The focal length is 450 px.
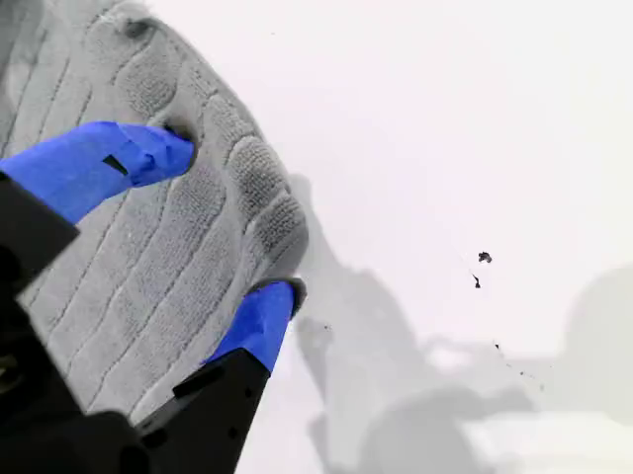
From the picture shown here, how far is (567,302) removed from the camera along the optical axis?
0.132 m

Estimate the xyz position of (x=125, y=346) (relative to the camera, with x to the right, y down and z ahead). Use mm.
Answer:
(-94, 53, 217)

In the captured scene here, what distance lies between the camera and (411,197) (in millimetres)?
152

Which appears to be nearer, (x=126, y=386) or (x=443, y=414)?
(x=443, y=414)

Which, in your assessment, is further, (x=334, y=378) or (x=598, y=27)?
(x=334, y=378)

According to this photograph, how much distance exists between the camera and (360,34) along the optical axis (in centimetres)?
15.4

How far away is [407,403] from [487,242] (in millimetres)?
62

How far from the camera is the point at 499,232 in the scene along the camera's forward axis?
0.456ft

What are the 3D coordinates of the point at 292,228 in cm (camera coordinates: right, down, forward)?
(-1.0, -0.3, 16.3)

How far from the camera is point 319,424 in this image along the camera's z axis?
17.3cm

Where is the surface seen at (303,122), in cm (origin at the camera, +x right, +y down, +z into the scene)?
(-0.6, -4.3, 16.7)

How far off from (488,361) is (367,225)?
0.060 m

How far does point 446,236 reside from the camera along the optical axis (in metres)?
0.147

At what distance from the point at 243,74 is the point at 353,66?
4.6 cm

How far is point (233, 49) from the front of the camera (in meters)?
0.178

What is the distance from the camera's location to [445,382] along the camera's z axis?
5.87 inches

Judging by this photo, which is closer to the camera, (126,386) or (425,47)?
(425,47)

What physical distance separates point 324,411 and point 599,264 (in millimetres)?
107

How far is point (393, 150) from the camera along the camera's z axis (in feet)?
0.502

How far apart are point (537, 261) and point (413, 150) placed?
0.052 m

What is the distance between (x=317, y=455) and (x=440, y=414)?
5.4 cm
